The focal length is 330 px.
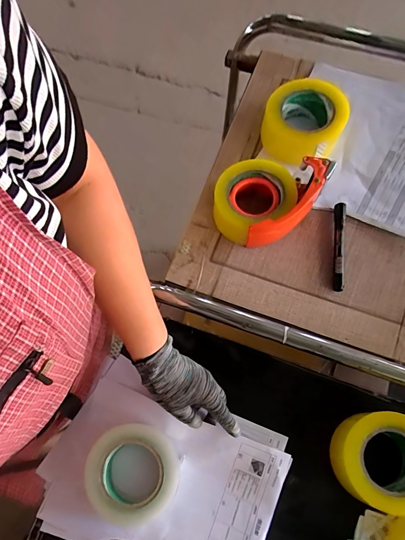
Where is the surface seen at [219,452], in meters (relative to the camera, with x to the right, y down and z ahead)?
(0.023, 0.262, 0.416)

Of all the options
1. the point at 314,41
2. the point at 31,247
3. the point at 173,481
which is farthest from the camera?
the point at 314,41

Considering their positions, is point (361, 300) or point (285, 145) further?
point (285, 145)

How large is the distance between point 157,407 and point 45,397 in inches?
7.42

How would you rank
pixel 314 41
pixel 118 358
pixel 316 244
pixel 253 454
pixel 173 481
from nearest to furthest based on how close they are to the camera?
pixel 173 481
pixel 253 454
pixel 118 358
pixel 316 244
pixel 314 41

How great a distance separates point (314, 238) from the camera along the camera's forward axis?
54.0 cm

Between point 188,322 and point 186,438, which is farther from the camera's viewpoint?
point 188,322

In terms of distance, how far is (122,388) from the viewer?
17.90 inches

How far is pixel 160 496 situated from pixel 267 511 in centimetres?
14.7

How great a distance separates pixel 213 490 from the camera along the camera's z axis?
0.40 metres

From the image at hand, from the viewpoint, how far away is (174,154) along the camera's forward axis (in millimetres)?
1924

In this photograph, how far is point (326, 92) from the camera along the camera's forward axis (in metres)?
0.60

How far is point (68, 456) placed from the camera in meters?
0.42

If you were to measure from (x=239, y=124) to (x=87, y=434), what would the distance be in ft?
1.84

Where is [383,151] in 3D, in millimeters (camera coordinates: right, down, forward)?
(276, -168, 587)

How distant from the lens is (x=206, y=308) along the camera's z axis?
449mm

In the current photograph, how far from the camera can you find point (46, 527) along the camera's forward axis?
0.37 m

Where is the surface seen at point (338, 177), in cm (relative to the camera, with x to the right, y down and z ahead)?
(20.4, -12.7, 56.6)

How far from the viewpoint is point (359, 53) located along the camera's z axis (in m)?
0.67

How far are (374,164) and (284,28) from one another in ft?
0.99

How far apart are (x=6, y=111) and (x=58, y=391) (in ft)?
0.82

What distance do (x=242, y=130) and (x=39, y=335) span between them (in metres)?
0.51

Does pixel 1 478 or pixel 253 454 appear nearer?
pixel 253 454
